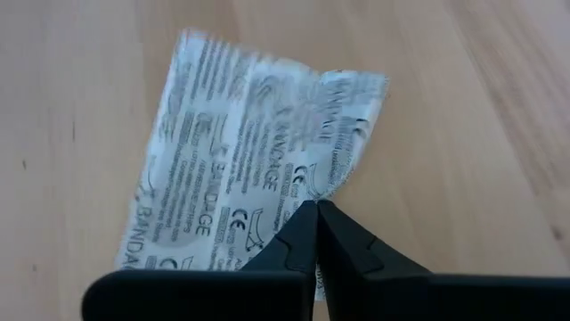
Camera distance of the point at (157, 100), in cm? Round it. 13 cm
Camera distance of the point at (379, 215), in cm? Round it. 11 cm
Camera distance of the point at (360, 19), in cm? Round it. 13 cm
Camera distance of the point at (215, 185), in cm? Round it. 12 cm
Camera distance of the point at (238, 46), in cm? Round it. 13 cm
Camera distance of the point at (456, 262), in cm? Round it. 11 cm
